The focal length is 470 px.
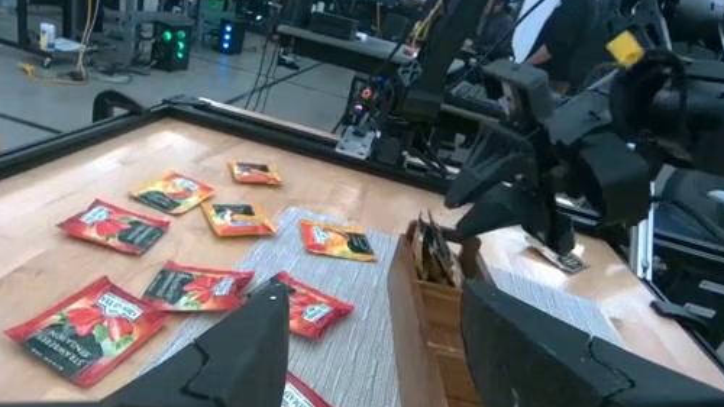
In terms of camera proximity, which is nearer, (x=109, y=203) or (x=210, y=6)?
(x=109, y=203)

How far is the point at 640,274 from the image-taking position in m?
0.625

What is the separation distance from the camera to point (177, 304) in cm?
33.0

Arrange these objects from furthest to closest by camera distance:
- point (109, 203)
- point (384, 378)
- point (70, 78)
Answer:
point (70, 78), point (109, 203), point (384, 378)

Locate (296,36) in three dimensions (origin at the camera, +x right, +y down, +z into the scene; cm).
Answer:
(-16.5, -41.4, 116.4)

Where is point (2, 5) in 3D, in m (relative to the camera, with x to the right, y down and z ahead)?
(-2.734, -1.511, 3.370)

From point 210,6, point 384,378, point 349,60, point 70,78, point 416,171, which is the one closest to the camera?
point 384,378

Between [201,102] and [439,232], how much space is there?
0.553 meters

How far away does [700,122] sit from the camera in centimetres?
33.0

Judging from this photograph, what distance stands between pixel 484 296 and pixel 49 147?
1.787 ft

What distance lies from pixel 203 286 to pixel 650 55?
0.368 meters

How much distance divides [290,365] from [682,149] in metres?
0.311

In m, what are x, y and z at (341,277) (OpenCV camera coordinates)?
(-0.020, 0.068, 0.431)

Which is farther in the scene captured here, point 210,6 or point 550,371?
point 210,6

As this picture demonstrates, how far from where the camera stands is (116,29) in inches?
147.92

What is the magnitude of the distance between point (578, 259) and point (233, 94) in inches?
127.42

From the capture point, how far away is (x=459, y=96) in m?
1.072

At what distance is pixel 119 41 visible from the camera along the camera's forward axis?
372.3cm

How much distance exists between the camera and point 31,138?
223.4 cm

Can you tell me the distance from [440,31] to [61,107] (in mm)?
2825

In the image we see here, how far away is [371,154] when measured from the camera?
0.747 meters

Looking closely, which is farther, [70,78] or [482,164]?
[70,78]

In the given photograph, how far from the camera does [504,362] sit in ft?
0.277
